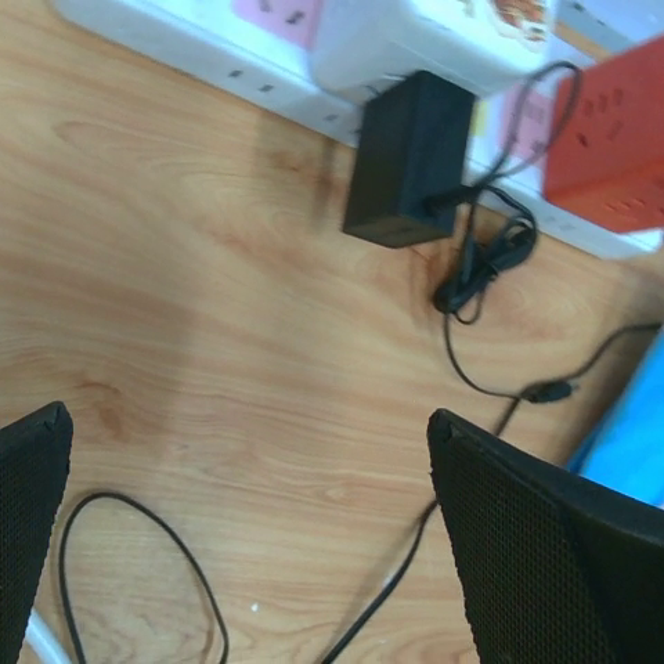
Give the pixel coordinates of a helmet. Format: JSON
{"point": null}
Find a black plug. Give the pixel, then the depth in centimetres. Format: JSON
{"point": [406, 159], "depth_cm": 18.6}
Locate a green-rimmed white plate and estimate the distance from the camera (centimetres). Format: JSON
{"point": null, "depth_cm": null}
